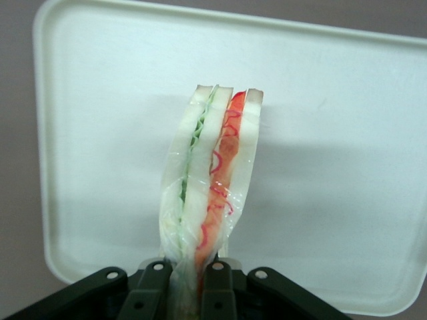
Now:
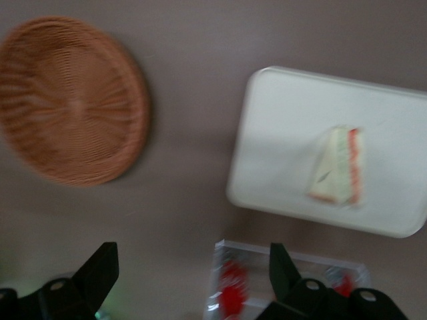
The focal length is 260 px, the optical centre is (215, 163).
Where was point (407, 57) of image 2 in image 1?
out of view
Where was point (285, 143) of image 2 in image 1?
[137, 159]
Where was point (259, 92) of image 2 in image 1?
[63, 58]
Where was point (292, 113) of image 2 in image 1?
[140, 98]
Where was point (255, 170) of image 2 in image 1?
[91, 217]
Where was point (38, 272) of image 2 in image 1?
out of view
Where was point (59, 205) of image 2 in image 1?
out of view
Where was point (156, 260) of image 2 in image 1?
out of view
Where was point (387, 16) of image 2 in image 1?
out of view
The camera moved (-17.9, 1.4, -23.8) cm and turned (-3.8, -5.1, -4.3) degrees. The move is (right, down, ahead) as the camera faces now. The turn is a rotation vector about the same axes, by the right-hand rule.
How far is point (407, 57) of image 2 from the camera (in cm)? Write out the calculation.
In image 1: out of view, so can't triangulate
Depth by eye ≈ 42.0 cm
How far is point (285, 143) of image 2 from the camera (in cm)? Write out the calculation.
In image 1: (137, 159)
Lens distortion: small
Without the rotation = (137, 159) rotated by (3.8, 5.1, 4.3) degrees = (163, 137)
Disparity in x = 163 - 285 = -122 px
Pixels from centre = 163 - 215 = -52 px
Depth = (focal length × move right - pixels from centre × move ahead) / disparity = (260 × (-17.9) - (-52) × (-23.8)) / (-122) = (-4654 - 1237.6) / (-122) = -5891.6 / (-122) = 48.3 cm
